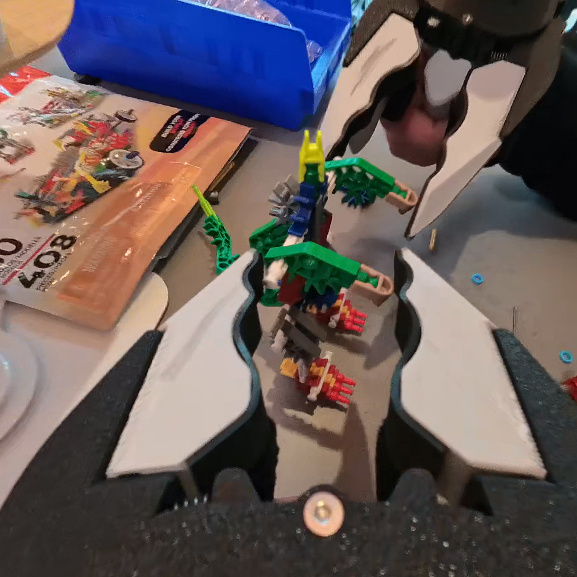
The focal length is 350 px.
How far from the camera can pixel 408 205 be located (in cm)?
16.7

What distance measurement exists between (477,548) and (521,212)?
1.291 feet

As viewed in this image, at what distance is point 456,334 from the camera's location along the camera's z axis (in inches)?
3.35

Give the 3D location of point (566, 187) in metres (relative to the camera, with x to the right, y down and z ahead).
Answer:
(0.272, -0.098, 0.310)

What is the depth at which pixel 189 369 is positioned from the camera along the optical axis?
8.3cm

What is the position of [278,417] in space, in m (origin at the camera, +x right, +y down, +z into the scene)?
(-0.004, 0.082, 0.225)

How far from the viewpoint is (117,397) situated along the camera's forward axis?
0.08 meters

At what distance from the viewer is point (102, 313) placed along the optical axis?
0.25 m

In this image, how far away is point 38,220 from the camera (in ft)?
0.99

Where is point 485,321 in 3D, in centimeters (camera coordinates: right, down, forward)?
(5.3, 0.9, 8.8)

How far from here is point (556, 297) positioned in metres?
0.29

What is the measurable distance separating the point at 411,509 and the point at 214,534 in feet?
0.09

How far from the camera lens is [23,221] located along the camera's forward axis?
0.30m

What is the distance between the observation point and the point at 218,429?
6.9 centimetres

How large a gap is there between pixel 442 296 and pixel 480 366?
1.09 inches
